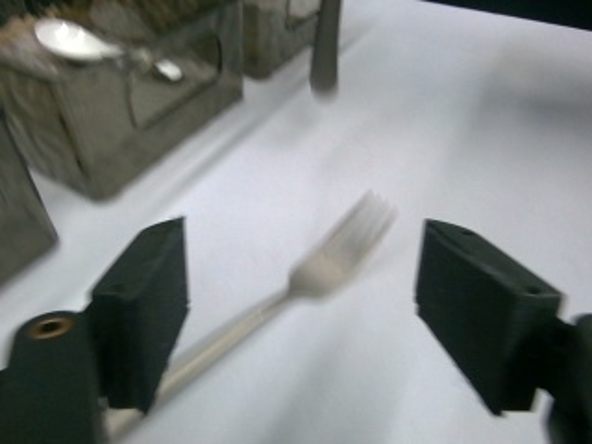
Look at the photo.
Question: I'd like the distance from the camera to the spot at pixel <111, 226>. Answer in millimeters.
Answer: approximately 214 mm

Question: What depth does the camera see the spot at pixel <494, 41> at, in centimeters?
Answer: approximately 42.6 cm

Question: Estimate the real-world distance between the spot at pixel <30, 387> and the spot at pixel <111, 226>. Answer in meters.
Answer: approximately 0.176 m

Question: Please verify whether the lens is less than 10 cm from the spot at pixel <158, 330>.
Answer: yes

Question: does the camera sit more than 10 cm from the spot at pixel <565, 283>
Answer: yes

